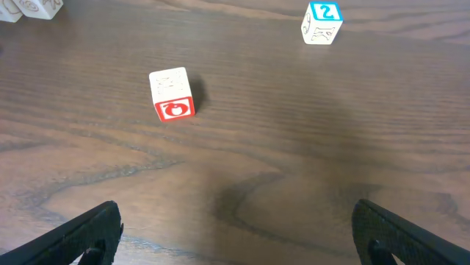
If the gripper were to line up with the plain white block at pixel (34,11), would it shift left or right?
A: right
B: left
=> B
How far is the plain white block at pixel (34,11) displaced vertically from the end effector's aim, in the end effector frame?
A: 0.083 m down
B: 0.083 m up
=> B
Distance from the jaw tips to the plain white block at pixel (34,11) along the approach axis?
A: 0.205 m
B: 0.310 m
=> A
